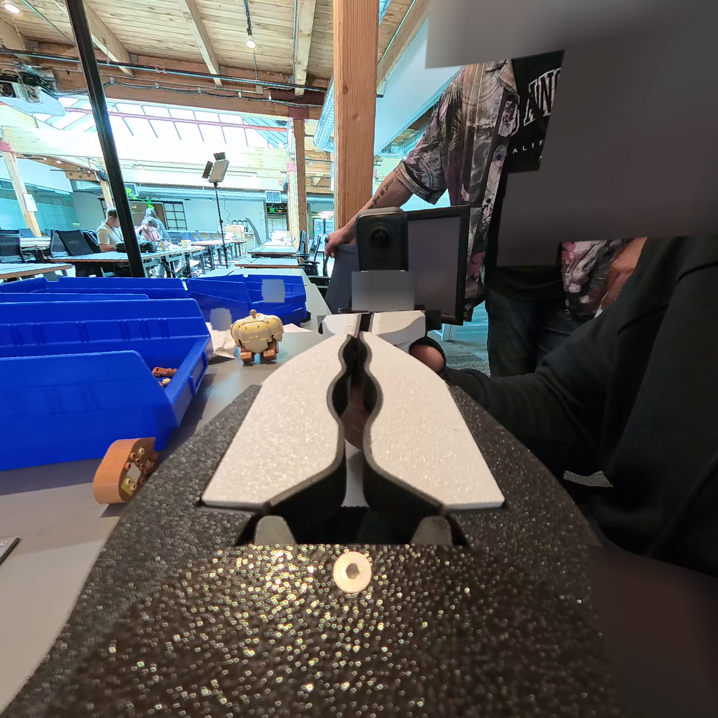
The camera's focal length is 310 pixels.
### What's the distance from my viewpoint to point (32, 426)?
241 mm

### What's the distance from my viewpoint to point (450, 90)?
740 mm

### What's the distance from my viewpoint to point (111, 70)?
4506 mm

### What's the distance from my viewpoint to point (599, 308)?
642 mm

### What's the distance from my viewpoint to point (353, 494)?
240 mm

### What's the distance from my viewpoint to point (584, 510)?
304 mm

